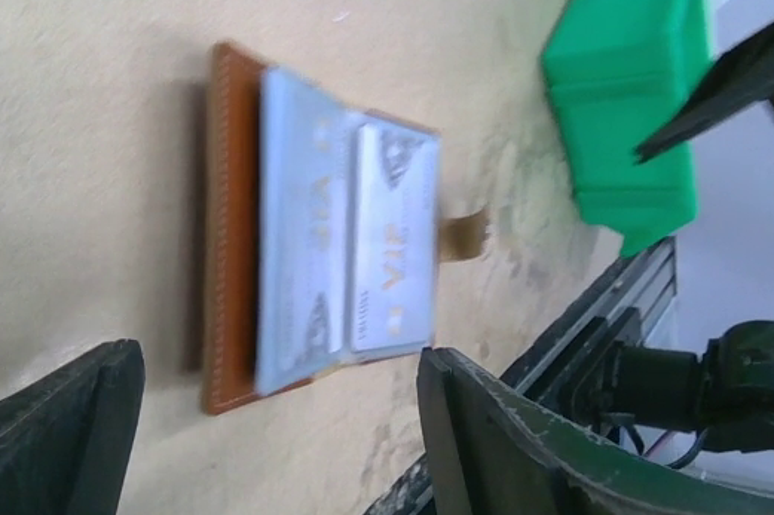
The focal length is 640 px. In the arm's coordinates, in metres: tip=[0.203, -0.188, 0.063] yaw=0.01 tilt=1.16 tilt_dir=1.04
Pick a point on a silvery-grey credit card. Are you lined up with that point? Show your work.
Silvery-grey credit card: at (397, 150)
Spot straight below the gripper: (141, 343)
Error right in the picture ≈ 0.110 m
Error up in the picture ≈ 0.072 m
Picture right, in the arm's axes = (cos(yaw), sin(yaw)) = (cos(0.01), sin(0.01)) = (1.000, 0.010)
Picture up, in the arm's axes = (-sin(yaw), cos(yaw)) = (-0.010, 1.000)
Move = error right × picture right + error up × picture up = 0.110 × (1.000, 0.010) + 0.072 × (-0.010, 1.000) = (0.109, 0.073) m
Goal = tip + move = (0.203, -0.188) + (0.109, 0.073) = (0.312, -0.115) m
Distance to move = √(0.109² + 0.073²) = 0.131 m
Lined up (within 0.02 m)? 0.131 ≥ 0.02, so no
